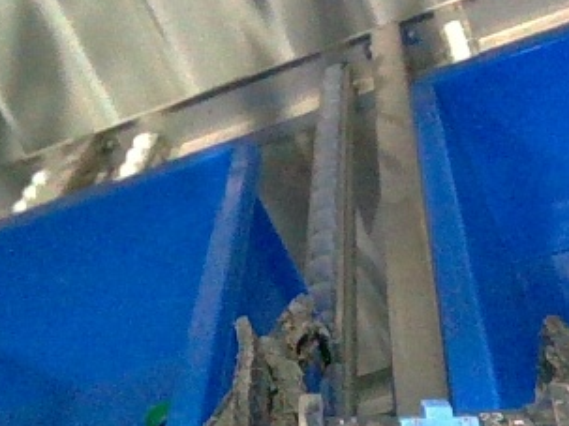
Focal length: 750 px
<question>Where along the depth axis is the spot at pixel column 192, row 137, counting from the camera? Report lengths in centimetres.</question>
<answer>Around 102.0 cm.</answer>
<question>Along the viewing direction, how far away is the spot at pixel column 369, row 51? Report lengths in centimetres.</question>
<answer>Approximately 91.8 cm.</answer>
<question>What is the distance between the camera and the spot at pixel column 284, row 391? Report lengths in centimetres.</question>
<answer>About 8.0 cm.</answer>
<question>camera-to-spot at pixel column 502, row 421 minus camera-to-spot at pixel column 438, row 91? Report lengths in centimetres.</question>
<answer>I'd say -37.8 cm.</answer>
